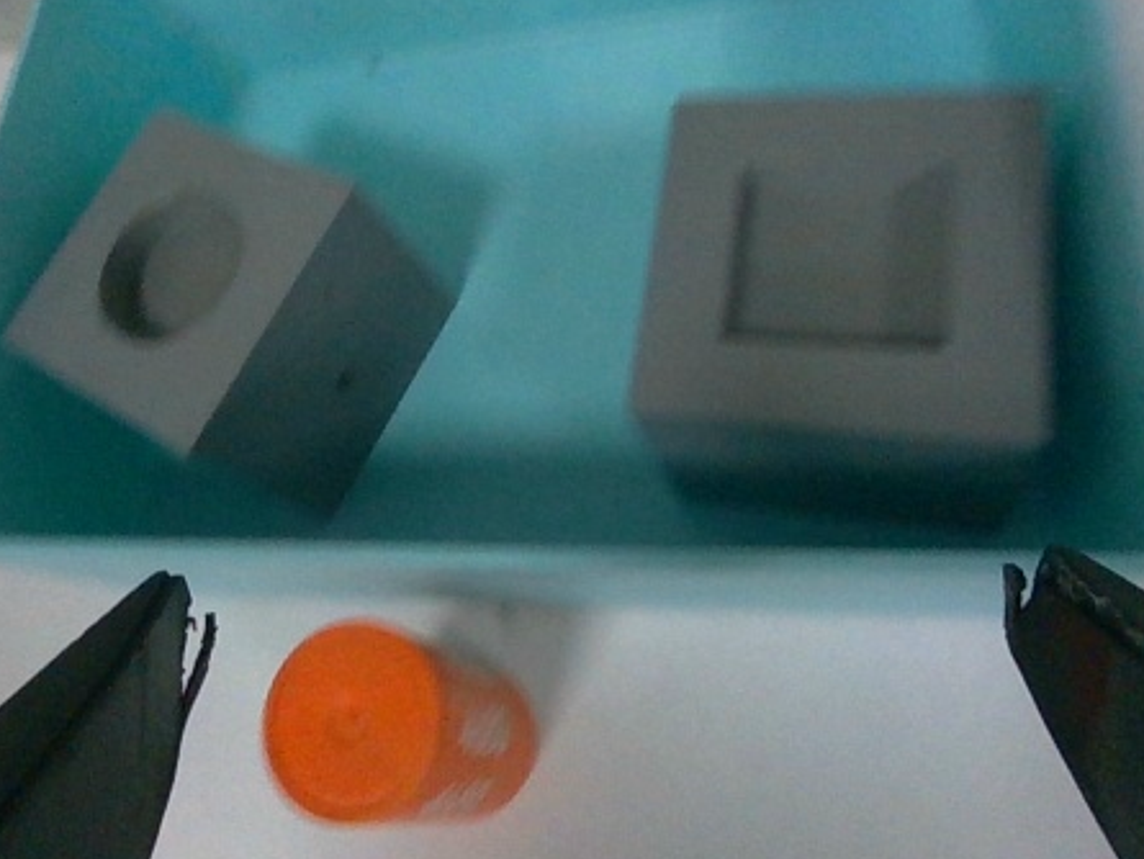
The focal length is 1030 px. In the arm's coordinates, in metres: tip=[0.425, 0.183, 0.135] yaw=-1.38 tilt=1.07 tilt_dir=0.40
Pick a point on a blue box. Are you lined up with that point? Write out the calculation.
Blue box: at (464, 3)
Where the gripper would land if lowered vertically: (766, 796)
Offset right in the image ≈ -0.077 m
Offset up in the image ≈ 0.277 m
Image right, in the arm's axes = (cos(yaw), sin(yaw)) = (cos(-1.38), sin(-1.38)) = (0.190, -0.982)
Image up, in the arm's axes = (-sin(yaw), cos(yaw)) = (0.982, 0.190)
Move = offset right × image right + offset up × image up = -0.077 × (0.190, -0.982) + 0.277 × (0.982, 0.190) = (0.257, 0.128) m
New position = tip + move = (0.425, 0.183) + (0.257, 0.128) = (0.682, 0.311) m
Length of the move = √(0.257² + 0.128²) = 0.287 m
Lined up (within 0.02 m)? 0.287 ≥ 0.02, so no
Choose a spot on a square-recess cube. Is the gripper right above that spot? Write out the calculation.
Square-recess cube: at (847, 325)
Where the gripper would land if lowered vertically: (766, 796)
Offset right in the image ≈ 0.037 m
Offset up in the image ≈ 0.097 m
Image right, in the arm's axes = (cos(yaw), sin(yaw)) = (cos(-1.38), sin(-1.38)) = (0.190, -0.982)
Image up, in the arm's axes = (-sin(yaw), cos(yaw)) = (0.982, 0.190)
Move = offset right × image right + offset up × image up = 0.037 × (0.190, -0.982) + 0.097 × (0.982, 0.190) = (0.102, -0.018) m
New position = tip + move = (0.425, 0.183) + (0.102, -0.018) = (0.527, 0.165) m
Length of the move = √(0.102² + (-0.018)²) = 0.104 m
Lined up (within 0.02 m)? 0.104 ≥ 0.02, so no
